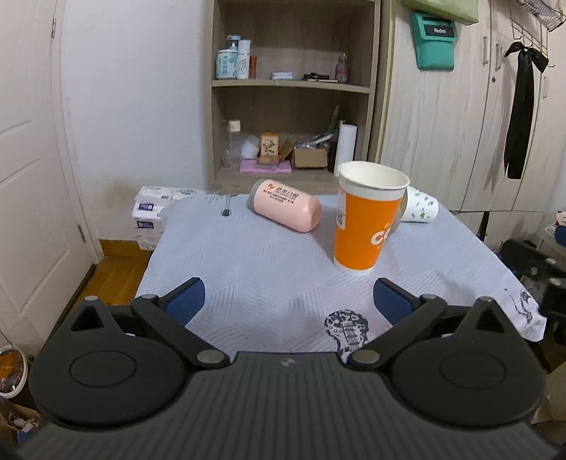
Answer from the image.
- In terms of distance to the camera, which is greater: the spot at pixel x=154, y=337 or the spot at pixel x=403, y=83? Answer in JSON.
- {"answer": "spot at pixel x=403, y=83"}
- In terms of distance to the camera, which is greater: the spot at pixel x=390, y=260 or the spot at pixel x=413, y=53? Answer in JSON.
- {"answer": "spot at pixel x=413, y=53"}
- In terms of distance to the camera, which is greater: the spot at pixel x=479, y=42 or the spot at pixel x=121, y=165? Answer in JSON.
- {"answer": "spot at pixel x=121, y=165"}
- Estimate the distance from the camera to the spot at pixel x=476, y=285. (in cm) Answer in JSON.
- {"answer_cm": 31.7}
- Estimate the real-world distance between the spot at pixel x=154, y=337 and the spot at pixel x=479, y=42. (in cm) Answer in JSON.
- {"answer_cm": 99.8}
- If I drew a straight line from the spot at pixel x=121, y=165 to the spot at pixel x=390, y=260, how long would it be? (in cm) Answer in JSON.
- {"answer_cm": 126.0}
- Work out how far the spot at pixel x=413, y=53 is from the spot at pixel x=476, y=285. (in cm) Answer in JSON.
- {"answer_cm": 62.1}
